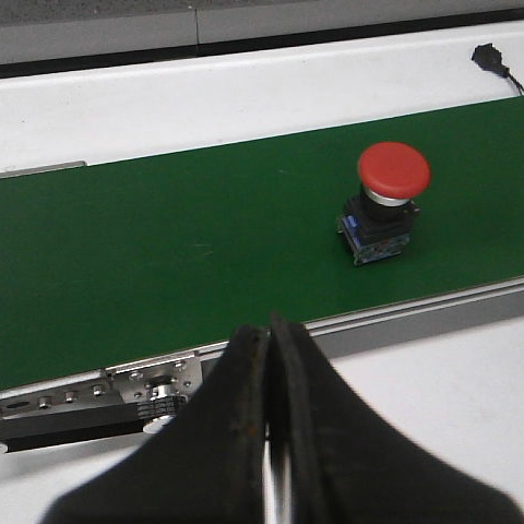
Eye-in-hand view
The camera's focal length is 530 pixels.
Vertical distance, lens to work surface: 35.8 centimeters
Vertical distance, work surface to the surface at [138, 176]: 6.7 centimeters
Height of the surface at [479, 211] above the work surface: 6.9 centimeters
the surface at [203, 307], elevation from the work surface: 6.8 centimeters
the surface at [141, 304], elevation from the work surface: 6.8 centimeters
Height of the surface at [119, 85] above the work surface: 0.0 centimeters
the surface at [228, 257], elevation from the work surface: 6.8 centimeters
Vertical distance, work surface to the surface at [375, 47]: 0.0 centimeters
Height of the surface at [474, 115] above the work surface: 6.9 centimeters
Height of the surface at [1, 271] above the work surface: 6.7 centimeters
